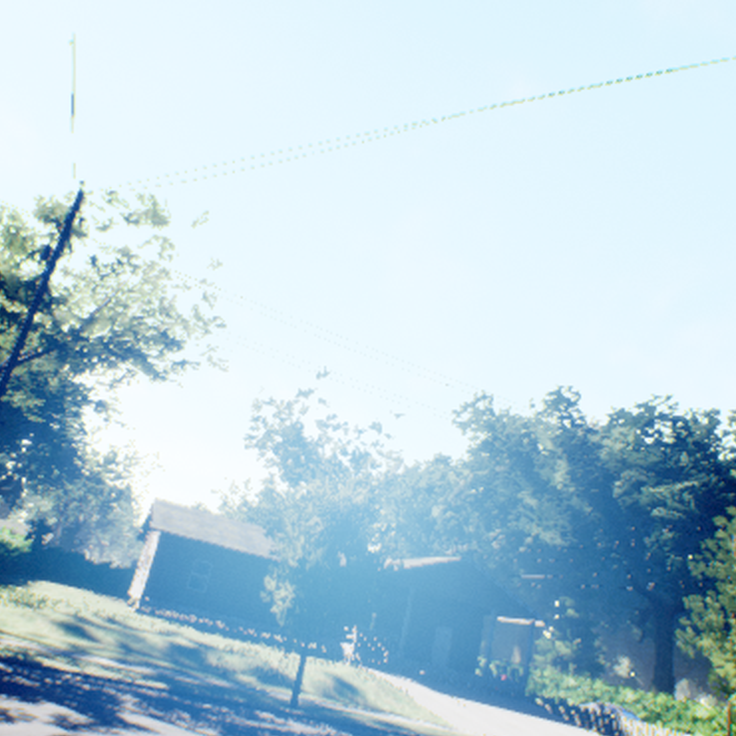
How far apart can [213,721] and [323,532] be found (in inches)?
227

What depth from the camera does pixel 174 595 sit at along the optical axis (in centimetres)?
3181

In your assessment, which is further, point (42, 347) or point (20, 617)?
point (42, 347)

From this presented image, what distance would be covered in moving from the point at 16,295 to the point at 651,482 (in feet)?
224

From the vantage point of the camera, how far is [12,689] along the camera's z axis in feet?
34.7

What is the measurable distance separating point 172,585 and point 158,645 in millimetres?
11750

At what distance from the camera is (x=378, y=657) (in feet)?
99.0

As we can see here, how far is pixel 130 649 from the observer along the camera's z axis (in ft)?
64.7

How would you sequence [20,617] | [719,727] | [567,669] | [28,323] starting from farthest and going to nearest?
[567,669], [719,727], [20,617], [28,323]

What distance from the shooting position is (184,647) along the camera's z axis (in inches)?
837

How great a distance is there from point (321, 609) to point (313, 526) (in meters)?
2.27

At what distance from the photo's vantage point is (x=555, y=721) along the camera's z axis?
28.0 metres

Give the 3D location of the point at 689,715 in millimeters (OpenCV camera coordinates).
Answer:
(22637, 24827, 43718)

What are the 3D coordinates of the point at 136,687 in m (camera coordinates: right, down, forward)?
(-5.41, 7.51, 13.92)

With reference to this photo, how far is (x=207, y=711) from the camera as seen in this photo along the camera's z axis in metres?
13.0

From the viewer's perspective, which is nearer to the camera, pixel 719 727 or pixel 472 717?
pixel 472 717

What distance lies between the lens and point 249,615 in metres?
33.0

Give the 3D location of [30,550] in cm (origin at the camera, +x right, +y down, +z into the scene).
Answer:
(-2479, 1361, 4452)

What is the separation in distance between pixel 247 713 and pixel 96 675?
358cm

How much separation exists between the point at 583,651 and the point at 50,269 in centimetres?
7558

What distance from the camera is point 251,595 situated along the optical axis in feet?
109

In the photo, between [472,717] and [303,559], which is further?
[472,717]

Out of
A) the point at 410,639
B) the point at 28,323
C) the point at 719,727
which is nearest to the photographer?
the point at 28,323
